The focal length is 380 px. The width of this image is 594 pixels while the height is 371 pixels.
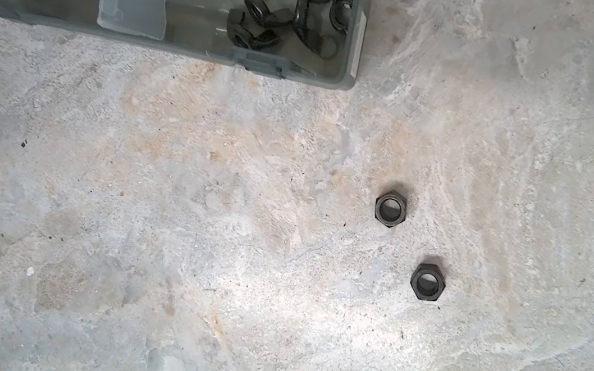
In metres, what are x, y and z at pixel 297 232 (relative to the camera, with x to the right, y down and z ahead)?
(0.003, 0.033, 0.282)

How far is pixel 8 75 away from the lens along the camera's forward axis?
35.9 centimetres

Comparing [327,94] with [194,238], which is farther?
[194,238]

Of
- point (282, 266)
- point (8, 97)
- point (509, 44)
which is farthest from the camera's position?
point (8, 97)

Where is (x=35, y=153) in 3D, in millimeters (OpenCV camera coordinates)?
(-213, -25, 357)

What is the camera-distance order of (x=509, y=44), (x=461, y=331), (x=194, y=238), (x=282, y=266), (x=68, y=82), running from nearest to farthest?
1. (x=509, y=44)
2. (x=461, y=331)
3. (x=282, y=266)
4. (x=194, y=238)
5. (x=68, y=82)

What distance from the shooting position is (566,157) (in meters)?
0.213

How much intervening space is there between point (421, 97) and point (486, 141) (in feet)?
0.166

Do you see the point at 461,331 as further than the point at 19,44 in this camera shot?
No

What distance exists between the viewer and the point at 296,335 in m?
0.289

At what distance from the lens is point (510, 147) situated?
0.737ft

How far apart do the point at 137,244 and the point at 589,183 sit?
0.333 meters

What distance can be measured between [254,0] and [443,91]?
137mm

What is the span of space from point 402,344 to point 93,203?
26.8 centimetres

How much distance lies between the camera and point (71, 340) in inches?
14.31

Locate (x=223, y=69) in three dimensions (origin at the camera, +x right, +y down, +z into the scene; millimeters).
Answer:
(-51, -79, 290)

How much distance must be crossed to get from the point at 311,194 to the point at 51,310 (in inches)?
10.12

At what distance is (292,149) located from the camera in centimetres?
27.7

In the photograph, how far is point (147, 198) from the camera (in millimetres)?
323

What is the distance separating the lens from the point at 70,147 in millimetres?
344

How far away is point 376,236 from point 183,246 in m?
0.153

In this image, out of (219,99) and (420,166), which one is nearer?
(420,166)

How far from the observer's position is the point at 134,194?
32.7cm
